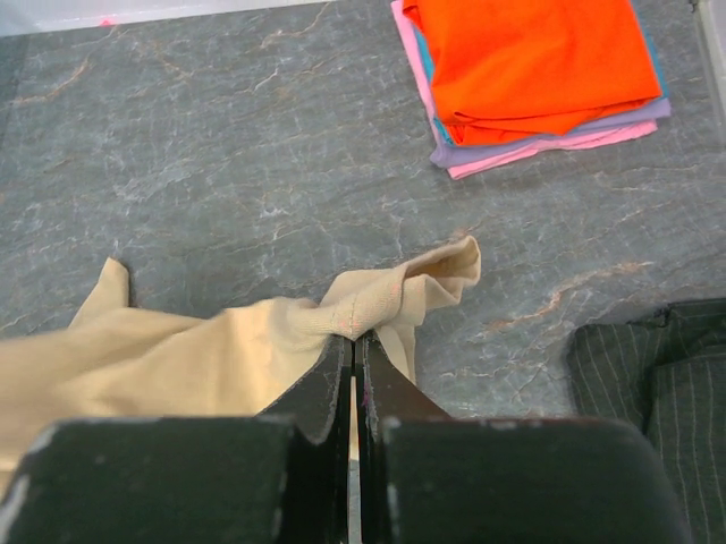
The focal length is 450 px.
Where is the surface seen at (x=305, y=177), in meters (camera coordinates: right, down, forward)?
(-0.063, -0.109, 0.504)

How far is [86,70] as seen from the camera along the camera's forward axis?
60.1 cm

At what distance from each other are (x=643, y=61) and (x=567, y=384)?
0.31 metres

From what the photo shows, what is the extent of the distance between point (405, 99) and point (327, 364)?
470mm

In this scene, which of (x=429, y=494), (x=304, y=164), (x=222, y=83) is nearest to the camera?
(x=429, y=494)

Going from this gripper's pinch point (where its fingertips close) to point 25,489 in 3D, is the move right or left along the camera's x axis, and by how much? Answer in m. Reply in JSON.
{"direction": "left", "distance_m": 0.021}

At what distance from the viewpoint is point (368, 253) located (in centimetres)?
46.7

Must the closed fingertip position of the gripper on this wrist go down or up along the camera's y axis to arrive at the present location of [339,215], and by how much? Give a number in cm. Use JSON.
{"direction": "up", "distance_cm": 8.3}

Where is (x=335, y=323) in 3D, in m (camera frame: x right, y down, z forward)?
(-0.008, 0.016, 0.138)

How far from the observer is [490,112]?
404mm

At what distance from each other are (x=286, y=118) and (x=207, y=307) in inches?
9.52

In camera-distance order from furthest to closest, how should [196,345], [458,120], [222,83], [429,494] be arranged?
[222,83] → [196,345] → [458,120] → [429,494]

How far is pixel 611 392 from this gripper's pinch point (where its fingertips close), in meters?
0.30

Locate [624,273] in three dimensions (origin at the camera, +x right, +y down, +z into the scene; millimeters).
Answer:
(254, 1, 424)

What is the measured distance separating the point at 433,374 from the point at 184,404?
0.23 meters

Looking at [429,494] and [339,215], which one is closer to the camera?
[429,494]

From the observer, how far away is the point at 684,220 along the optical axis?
43.0 cm

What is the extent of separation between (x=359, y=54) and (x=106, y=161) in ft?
1.12

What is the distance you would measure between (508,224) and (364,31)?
0.31 meters

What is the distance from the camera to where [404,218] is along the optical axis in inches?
18.60

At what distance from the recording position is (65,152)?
0.57m

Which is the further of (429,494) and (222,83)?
(222,83)

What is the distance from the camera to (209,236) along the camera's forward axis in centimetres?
50.0

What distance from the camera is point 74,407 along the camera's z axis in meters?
0.40

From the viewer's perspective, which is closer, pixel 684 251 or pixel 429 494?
pixel 429 494

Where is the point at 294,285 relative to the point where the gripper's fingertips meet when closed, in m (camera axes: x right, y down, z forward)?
(-0.068, -0.008, 0.319)

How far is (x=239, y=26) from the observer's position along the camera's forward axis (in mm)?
583
